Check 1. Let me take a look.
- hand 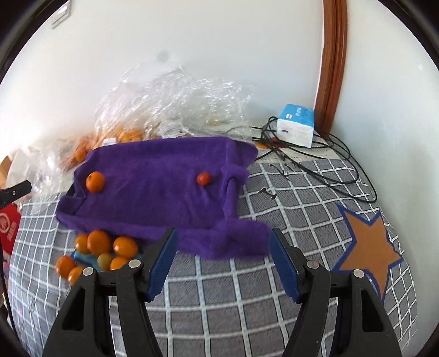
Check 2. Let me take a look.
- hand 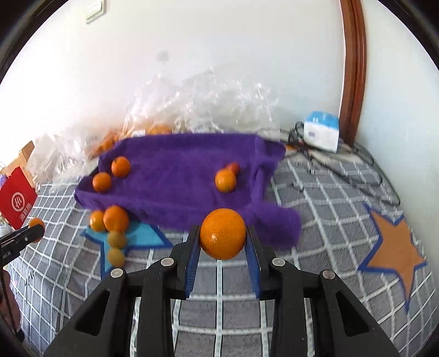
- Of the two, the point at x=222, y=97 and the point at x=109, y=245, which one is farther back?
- In terms of distance to the camera, between the point at x=222, y=97 and the point at x=109, y=245 the larger belongs to the point at x=222, y=97.
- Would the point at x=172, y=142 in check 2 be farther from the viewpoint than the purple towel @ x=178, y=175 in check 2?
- yep
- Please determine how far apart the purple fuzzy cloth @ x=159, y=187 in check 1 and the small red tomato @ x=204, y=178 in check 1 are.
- In the real scene, the purple fuzzy cloth @ x=159, y=187 in check 1 and the small red tomato @ x=204, y=178 in check 1 are separated by 81 millimetres, point to point.
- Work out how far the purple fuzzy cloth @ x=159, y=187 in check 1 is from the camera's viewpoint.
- From the lens, the purple fuzzy cloth @ x=159, y=187 in check 1 is about 278 millimetres away.
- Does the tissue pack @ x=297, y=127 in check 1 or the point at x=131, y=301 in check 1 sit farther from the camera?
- As for the tissue pack @ x=297, y=127 in check 1 and the point at x=131, y=301 in check 1, the farther away is the tissue pack @ x=297, y=127 in check 1.
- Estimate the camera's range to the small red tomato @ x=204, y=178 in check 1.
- The small red tomato @ x=204, y=178 in check 1 is at a depth of 267 millimetres.
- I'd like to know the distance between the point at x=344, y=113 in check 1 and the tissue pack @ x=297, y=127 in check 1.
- Taking depth into account, the point at x=344, y=113 in check 1 and the tissue pack @ x=297, y=127 in check 1 are 222 millimetres apart.
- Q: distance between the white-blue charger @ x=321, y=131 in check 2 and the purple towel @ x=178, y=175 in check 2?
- The white-blue charger @ x=321, y=131 in check 2 and the purple towel @ x=178, y=175 in check 2 sit about 323 millimetres from each other.
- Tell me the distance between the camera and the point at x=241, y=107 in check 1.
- Relative to the camera, the point at x=241, y=107 in check 1 sits at a depth of 375 millimetres.
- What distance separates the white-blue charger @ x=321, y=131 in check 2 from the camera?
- The range from the camera to the white-blue charger @ x=321, y=131 in check 2 is 327 millimetres.
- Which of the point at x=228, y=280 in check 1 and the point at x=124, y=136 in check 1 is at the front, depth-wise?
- In the depth comparison of the point at x=228, y=280 in check 1 and the point at x=124, y=136 in check 1, the closer one is the point at x=228, y=280 in check 1.
